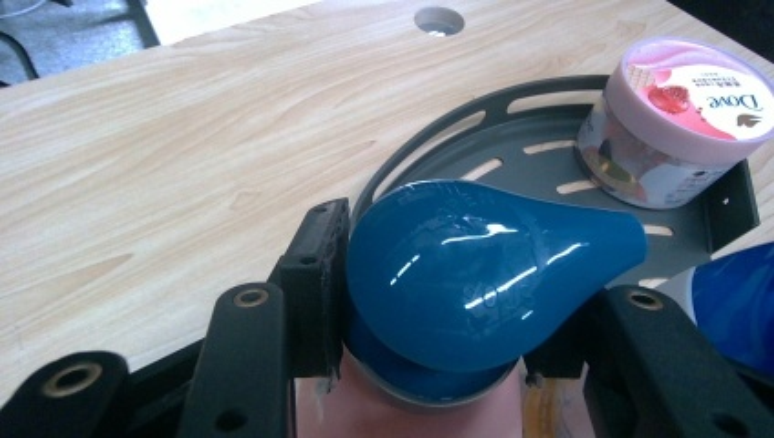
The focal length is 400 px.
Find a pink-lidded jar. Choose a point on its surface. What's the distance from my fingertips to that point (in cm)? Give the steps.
Where the fingertips would meet: at (420, 245), depth ≈ 11.4 cm
Pink-lidded jar: at (678, 123), depth ≈ 22.1 cm
Forward = object depth - fingertip depth = 22.1 - 11.4 = 10.7 cm
Right of the fingertips ≈ 15.4 cm
Down from the fingertips ≈ -6.2 cm
Distance = sqrt(forward^2 + right^2 + down^2) = sqrt(10.7^2 + 15.4^2 + (-6.2)^2) = 19.8 cm
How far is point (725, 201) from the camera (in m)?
0.26
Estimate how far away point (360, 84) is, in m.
0.33
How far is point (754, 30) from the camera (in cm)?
97.5
